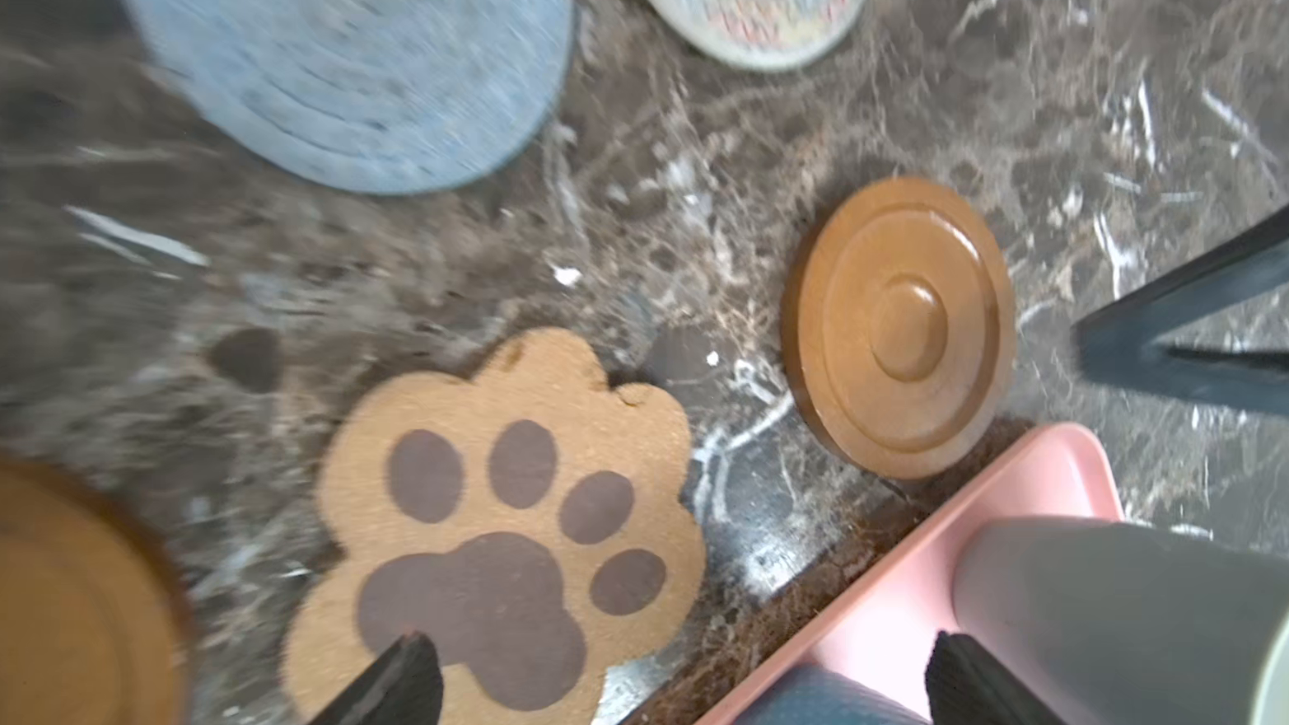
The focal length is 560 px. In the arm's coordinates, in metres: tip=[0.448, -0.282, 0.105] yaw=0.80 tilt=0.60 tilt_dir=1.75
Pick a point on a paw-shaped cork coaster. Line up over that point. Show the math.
Paw-shaped cork coaster: at (502, 583)
Where the gripper would land: (581, 531)
Gap right in the picture ≈ -0.024 m
Gap up in the picture ≈ -0.012 m
Picture right, in the arm's axes = (cos(yaw), sin(yaw)) = (cos(0.80), sin(0.80)) = (0.697, 0.717)
Picture up, in the arm's axes = (-sin(yaw), cos(yaw)) = (-0.717, 0.697)
Move = gap right × picture right + gap up × picture up = -0.024 × (0.697, 0.717) + (-0.012) × (-0.717, 0.697) = (-0.008, -0.026) m
Goal = tip + move = (0.448, -0.282) + (-0.008, -0.026) = (0.440, -0.308) m
Length of the move = √((-0.008)² + (-0.026)²) = 0.027 m
Lined up before moving (within 0.02 m)? 0.027 ≥ 0.02, so no
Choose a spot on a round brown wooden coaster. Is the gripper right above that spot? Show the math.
Round brown wooden coaster: at (900, 326)
Where the gripper would land: (581, 531)
Gap right in the picture ≈ 0.125 m
Gap up in the picture ≈ 0.061 m
Picture right, in the arm's axes = (cos(yaw), sin(yaw)) = (cos(0.80), sin(0.80)) = (0.697, 0.717)
Picture up, in the arm's axes = (-sin(yaw), cos(yaw)) = (-0.717, 0.697)
Move = gap right × picture right + gap up × picture up = 0.125 × (0.697, 0.717) + 0.061 × (-0.717, 0.697) = (0.043, 0.132) m
Goal = tip + move = (0.448, -0.282) + (0.043, 0.132) = (0.491, -0.150) m
Length of the move = √(0.043² + 0.132²) = 0.139 m
Lined up (within 0.02 m)? 0.139 ≥ 0.02, so no
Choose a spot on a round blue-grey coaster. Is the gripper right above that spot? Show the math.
Round blue-grey coaster: at (340, 11)
Where the gripper would land: (581, 531)
Gap right in the picture ≈ -0.064 m
Gap up in the picture ≈ 0.135 m
Picture right, in the arm's axes = (cos(yaw), sin(yaw)) = (cos(0.80), sin(0.80)) = (0.697, 0.717)
Picture up, in the arm's axes = (-sin(yaw), cos(yaw)) = (-0.717, 0.697)
Move = gap right × picture right + gap up × picture up = -0.064 × (0.697, 0.717) + 0.135 × (-0.717, 0.697) = (-0.141, 0.048) m
Goal = tip + move = (0.448, -0.282) + (-0.141, 0.048) = (0.307, -0.234) m
Length of the move = √((-0.141)² + 0.048²) = 0.149 m
Lined up (within 0.02 m)? 0.149 ≥ 0.02, so no
